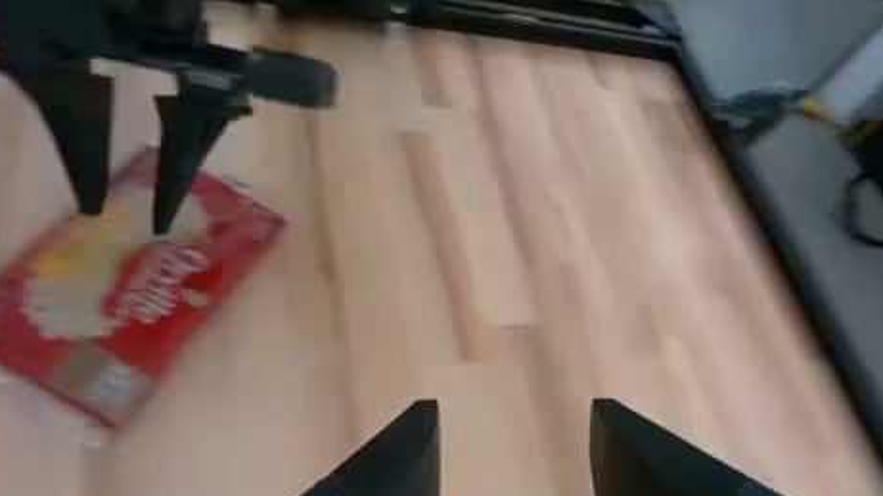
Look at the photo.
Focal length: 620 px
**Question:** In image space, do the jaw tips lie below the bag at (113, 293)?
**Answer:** yes

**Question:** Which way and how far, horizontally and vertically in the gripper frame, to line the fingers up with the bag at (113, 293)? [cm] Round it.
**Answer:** 20 left; 5 down

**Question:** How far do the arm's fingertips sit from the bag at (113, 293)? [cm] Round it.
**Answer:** 31

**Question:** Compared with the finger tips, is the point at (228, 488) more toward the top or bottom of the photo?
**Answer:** bottom

